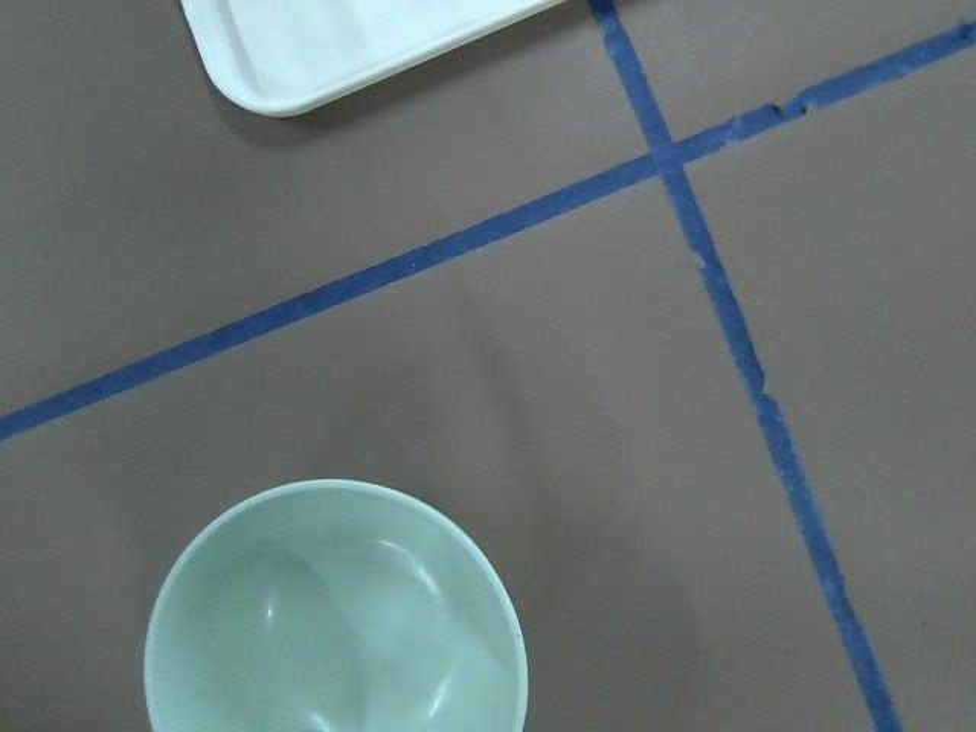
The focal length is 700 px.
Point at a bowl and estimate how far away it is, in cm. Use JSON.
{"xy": [333, 606], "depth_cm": 29.1}
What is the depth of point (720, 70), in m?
0.29
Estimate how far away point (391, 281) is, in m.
0.30
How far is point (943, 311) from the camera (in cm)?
28.4
